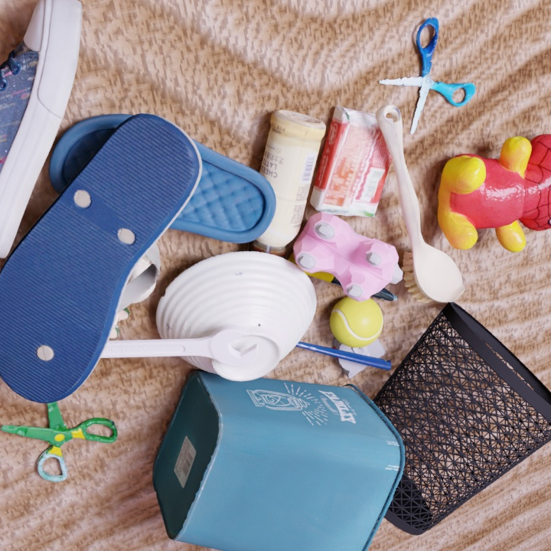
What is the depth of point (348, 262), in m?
0.757
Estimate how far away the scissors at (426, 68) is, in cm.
78.8
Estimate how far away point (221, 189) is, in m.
0.637
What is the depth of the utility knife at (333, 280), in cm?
85.2
